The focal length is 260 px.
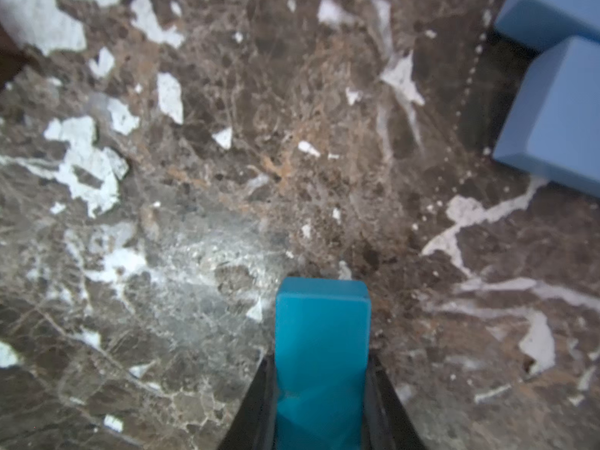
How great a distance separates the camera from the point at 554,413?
89 mm

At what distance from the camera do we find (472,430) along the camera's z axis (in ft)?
0.309

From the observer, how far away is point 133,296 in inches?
4.18

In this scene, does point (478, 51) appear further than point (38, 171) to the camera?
No

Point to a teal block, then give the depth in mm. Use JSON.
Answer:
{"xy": [321, 332], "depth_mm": 79}

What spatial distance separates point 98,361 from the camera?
0.372 ft

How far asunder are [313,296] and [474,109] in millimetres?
75

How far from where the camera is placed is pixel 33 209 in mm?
106

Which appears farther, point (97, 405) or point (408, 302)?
point (97, 405)

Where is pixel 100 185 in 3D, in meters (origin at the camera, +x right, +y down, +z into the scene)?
(-0.073, -0.014, 0.101)

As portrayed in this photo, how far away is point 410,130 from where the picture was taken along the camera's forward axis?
8.2 cm

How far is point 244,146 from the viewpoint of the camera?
0.090m

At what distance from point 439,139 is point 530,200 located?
3.6cm

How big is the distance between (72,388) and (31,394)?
0.020 meters

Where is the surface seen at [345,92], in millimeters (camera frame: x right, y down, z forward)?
(15, -40, 83)

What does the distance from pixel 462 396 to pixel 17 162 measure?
18.7 centimetres

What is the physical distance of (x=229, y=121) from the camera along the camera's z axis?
90mm
